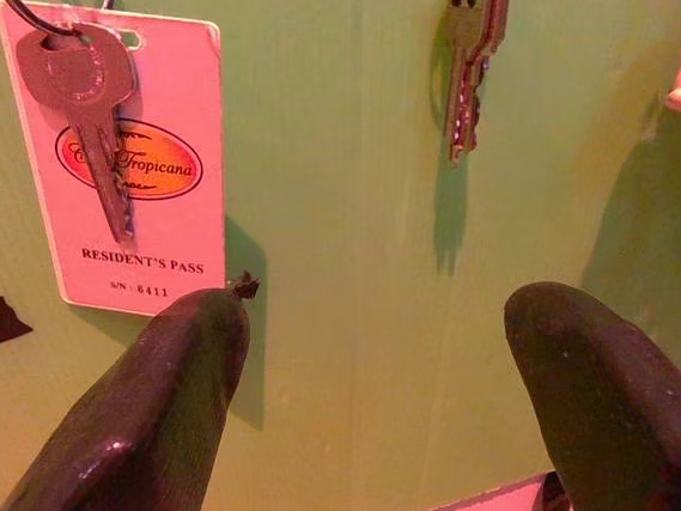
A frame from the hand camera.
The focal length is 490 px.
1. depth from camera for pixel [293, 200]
0.159 meters.
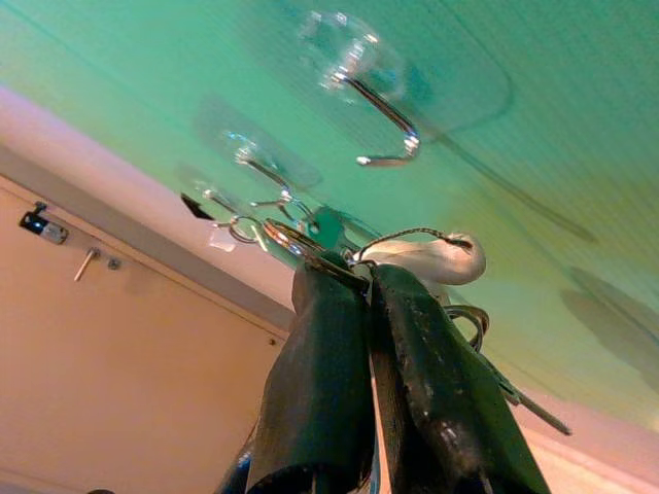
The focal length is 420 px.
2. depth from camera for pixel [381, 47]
0.093 meters.
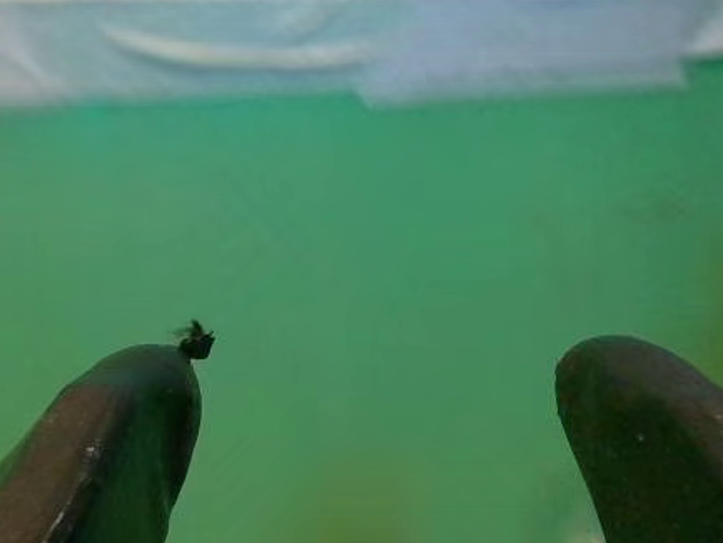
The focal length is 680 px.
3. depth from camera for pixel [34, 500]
0.059 meters.
